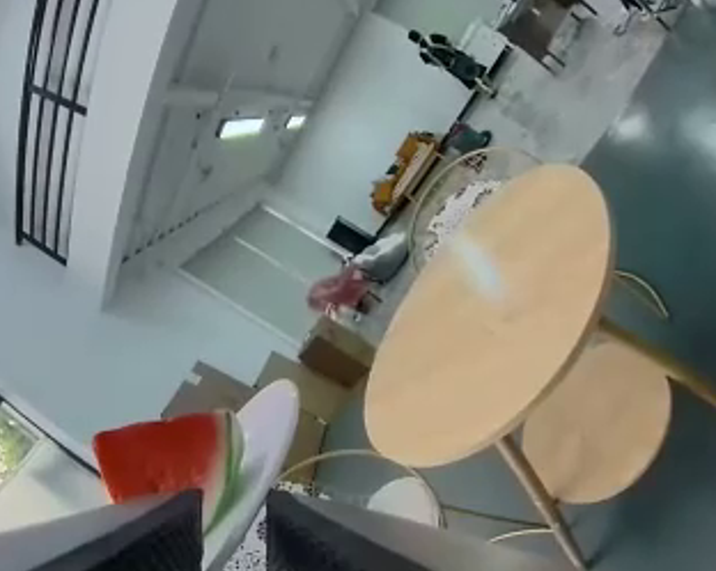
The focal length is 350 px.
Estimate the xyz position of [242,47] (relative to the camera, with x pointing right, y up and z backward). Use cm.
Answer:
(-93.3, 231.5, -291.5)

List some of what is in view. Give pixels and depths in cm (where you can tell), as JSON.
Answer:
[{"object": "plate", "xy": [258, 441]}, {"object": "wedge", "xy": [164, 450], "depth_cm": 13.7}]

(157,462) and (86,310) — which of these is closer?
(157,462)

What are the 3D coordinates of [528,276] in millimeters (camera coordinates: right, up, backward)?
(240, 16, -503)

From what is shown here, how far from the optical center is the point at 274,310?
4.441 meters

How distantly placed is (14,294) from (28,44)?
211.6 cm

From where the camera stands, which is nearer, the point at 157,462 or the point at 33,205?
the point at 157,462

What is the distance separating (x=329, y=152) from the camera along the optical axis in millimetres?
6556

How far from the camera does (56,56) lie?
1.682m

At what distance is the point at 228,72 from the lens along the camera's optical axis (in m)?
2.966

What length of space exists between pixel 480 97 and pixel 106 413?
6842 mm

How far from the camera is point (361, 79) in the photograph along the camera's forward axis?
19.495 ft

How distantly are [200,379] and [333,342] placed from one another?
146.8 cm

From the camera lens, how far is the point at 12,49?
165.5cm

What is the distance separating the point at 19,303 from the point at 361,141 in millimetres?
5985

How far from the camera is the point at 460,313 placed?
621mm

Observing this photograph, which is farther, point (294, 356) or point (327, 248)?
point (327, 248)

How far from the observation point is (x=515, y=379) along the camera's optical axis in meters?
0.409
